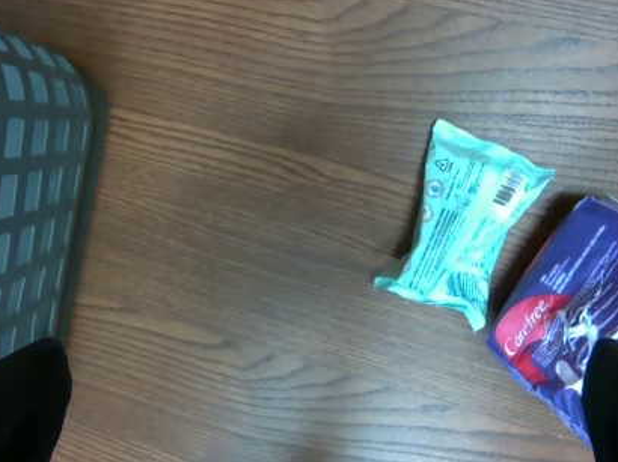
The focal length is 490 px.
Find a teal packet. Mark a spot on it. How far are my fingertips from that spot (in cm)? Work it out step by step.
Where the fingertips would meet: at (311, 367), depth ≈ 9.5 cm
Teal packet: at (484, 184), depth ≈ 32.8 cm
Forward = object depth - fingertip depth = 32.8 - 9.5 = 23.3 cm
Right of the fingertips ≈ 11.3 cm
Down from the fingertips ≈ -4.1 cm
Distance = √(forward² + right² + down²) = √(23.3² + 11.3² + (-4.1)²) = 26.2 cm
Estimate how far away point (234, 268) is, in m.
0.393
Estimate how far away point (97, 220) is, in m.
0.409
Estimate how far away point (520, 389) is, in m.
0.365
